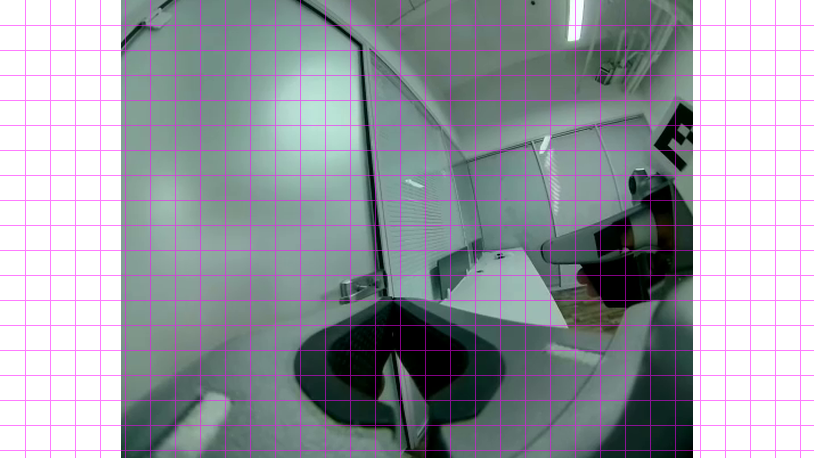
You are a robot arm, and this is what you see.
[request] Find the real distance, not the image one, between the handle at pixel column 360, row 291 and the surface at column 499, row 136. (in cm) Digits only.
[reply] 307
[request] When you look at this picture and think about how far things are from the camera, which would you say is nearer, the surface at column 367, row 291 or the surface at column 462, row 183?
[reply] surface at column 367, row 291
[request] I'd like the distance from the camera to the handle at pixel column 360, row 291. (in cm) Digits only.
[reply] 49
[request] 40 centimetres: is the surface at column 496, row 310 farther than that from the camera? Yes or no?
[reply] yes
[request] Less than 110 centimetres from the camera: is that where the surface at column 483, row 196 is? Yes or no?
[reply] no
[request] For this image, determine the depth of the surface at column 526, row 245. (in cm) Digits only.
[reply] 234
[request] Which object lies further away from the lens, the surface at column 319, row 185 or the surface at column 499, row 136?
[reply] surface at column 499, row 136
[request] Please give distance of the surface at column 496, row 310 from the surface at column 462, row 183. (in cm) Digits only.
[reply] 160
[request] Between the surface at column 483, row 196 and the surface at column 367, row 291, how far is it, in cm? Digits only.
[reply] 264
